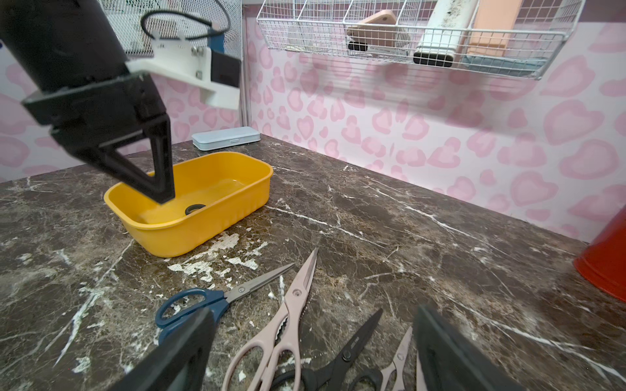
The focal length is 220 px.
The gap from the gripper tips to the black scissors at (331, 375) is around 162 millimeters.
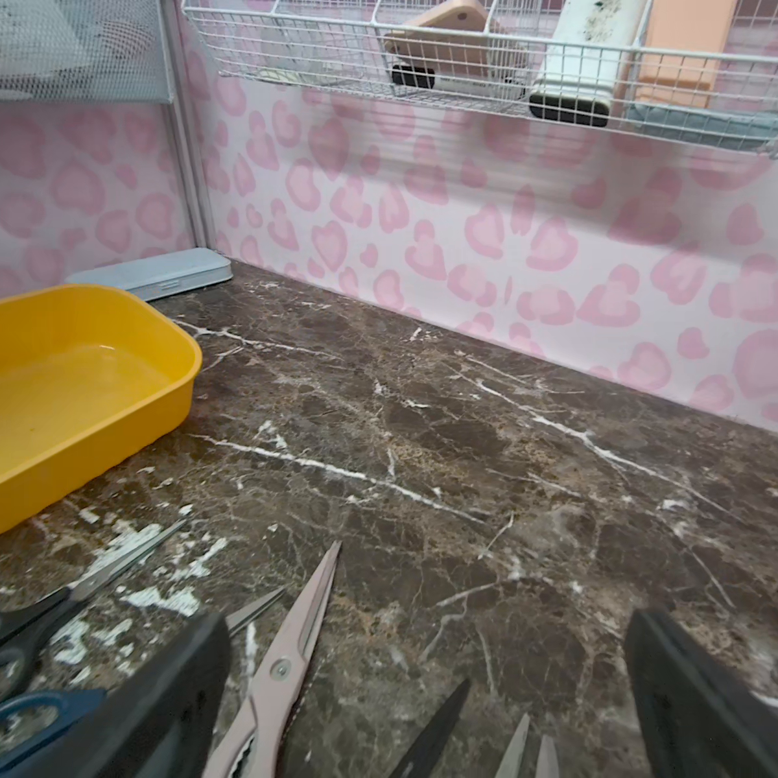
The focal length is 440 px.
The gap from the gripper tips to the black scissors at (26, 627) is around 292 millimeters.
